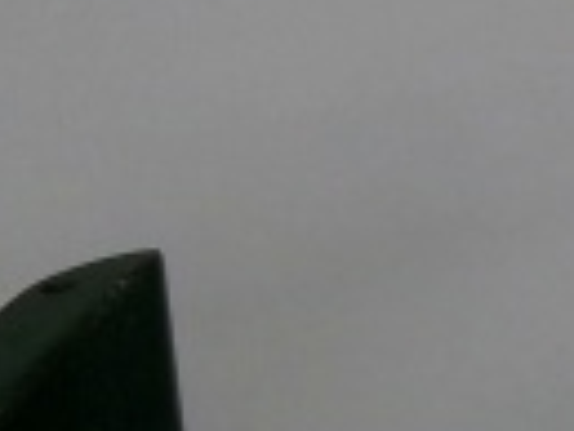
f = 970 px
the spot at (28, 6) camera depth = 250mm
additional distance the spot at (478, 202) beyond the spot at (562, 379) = 31mm
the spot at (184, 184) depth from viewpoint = 207mm
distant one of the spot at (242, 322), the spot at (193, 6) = The spot at (193, 6)
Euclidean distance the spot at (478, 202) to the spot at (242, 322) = 55mm
